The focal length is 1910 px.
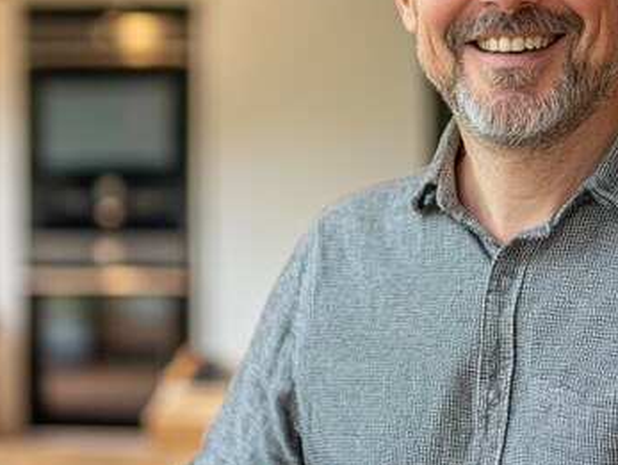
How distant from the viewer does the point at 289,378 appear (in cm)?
184

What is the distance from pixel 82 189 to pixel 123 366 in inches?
19.6

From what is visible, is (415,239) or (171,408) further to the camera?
(171,408)

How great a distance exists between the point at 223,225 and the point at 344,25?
64cm

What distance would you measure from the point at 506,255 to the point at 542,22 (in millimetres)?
210

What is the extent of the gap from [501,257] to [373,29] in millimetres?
3469

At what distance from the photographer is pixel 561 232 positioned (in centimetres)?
171

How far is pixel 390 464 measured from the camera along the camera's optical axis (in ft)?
5.70

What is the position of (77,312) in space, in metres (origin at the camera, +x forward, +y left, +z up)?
(5.25, 0.64, -0.22)

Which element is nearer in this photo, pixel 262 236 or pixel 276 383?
pixel 276 383

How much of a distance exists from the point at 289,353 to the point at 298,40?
337 centimetres

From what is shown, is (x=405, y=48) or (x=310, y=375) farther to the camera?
(x=405, y=48)

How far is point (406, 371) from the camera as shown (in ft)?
5.73

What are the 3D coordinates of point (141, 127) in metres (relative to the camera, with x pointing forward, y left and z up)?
(5.22, 0.46, 0.29)

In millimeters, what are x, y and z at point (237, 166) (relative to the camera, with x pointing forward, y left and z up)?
(5212, 195, 180)

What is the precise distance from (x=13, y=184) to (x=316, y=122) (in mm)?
865

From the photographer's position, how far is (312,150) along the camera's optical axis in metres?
5.20

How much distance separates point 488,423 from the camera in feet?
5.56

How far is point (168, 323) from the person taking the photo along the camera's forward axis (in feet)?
17.2

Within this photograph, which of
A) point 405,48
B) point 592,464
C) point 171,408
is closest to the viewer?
point 592,464

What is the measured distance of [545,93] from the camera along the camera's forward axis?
169 cm

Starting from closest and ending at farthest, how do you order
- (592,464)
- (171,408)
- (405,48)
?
(592,464) → (171,408) → (405,48)

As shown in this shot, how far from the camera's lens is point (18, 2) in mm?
5201
